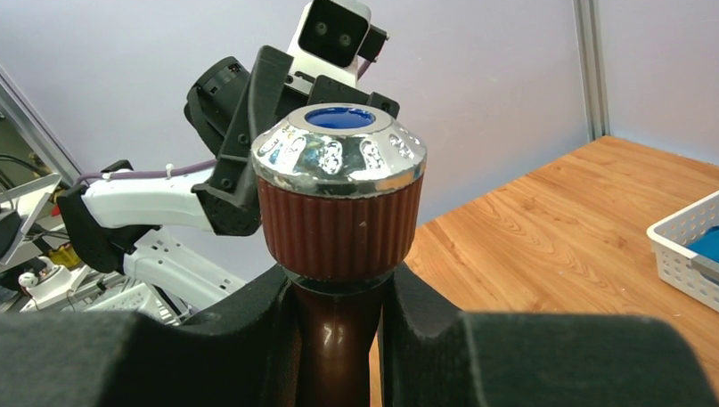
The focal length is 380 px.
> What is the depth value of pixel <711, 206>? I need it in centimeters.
Pixel <711, 206> lies at roughly 48.5 centimeters from the camera.
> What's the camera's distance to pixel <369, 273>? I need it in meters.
The distance from the camera to pixel <369, 273> is 0.087 meters.
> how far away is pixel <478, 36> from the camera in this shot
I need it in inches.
From the lens, pixel <478, 36> is about 29.2 inches away.
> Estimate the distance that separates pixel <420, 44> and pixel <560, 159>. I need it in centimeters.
Measured point to point, pixel <420, 44> and pixel <560, 159> are 40.5 centimeters apart.
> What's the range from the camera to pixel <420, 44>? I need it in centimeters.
Looking through the camera, pixel <420, 44> is about 72.5 centimeters away.
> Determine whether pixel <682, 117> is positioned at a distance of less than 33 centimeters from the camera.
nope
